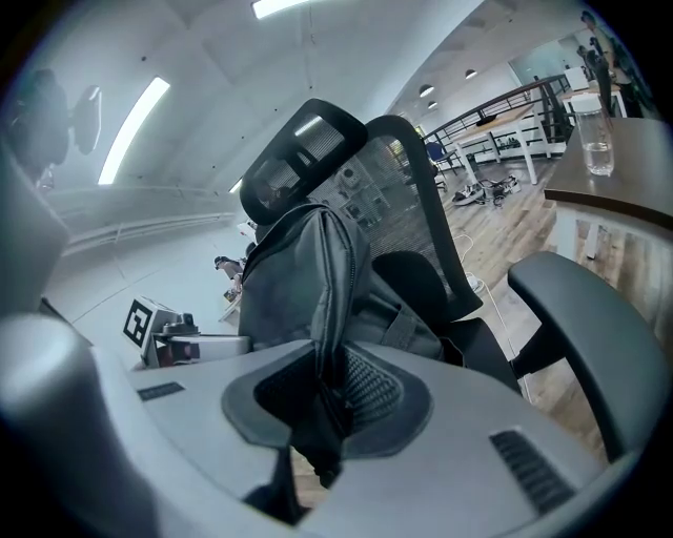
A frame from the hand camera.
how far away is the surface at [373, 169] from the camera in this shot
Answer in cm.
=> about 31.6 cm
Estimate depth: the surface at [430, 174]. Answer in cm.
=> about 27.8 cm
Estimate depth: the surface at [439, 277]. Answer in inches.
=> about 13.6 in
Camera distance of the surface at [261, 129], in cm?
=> about 307.9 cm
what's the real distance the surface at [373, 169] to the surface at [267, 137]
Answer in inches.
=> about 195.3 in
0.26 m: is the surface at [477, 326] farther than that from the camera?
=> yes
